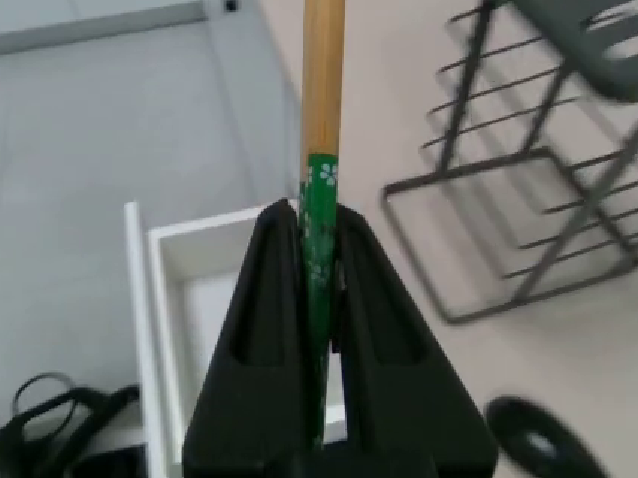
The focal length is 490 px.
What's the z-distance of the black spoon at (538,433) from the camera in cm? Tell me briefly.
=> Approximately 27.7cm.
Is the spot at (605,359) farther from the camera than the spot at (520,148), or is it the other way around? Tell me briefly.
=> the spot at (520,148)
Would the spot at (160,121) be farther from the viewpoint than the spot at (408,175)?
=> Yes.
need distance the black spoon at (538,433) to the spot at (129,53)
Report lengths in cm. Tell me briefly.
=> Looks like 169.4cm.
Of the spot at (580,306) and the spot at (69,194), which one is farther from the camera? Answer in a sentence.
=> My answer is the spot at (69,194).
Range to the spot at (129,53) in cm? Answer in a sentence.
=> It's roughly 160.7cm from the lens.
